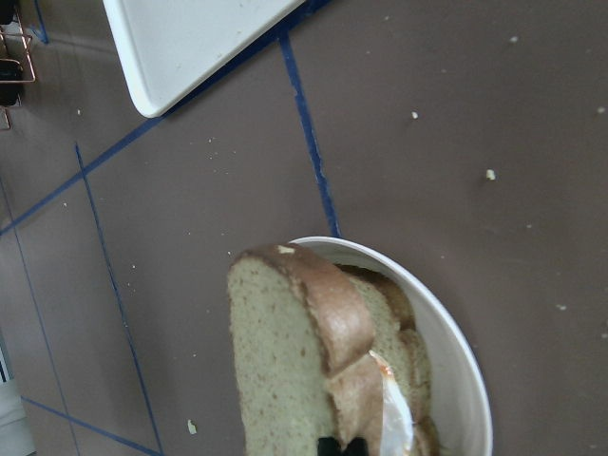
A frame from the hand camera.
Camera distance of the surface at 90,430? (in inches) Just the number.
31
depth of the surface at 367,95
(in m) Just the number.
0.27
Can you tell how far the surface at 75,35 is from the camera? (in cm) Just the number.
53
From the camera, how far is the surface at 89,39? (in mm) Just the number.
505
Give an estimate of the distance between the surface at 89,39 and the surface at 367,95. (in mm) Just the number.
391
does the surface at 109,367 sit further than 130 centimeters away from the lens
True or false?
False
